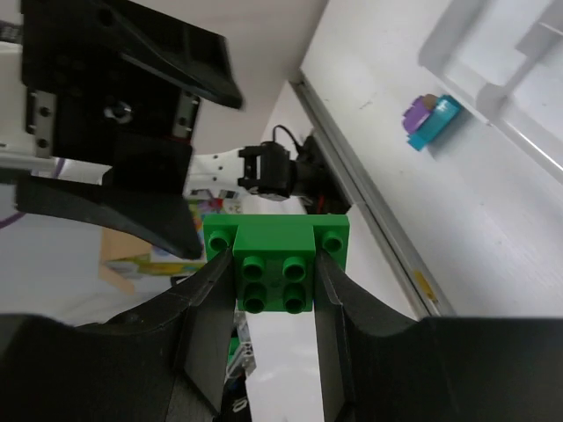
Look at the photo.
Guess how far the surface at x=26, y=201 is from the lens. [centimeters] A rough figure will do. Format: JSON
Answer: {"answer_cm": 21}
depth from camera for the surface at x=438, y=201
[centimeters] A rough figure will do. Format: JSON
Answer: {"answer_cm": 40}
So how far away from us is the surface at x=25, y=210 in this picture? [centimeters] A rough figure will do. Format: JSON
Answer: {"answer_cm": 21}
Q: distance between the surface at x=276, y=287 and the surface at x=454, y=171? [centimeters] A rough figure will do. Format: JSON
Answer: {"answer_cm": 32}
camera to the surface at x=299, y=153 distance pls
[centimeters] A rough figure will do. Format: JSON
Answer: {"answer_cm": 69}
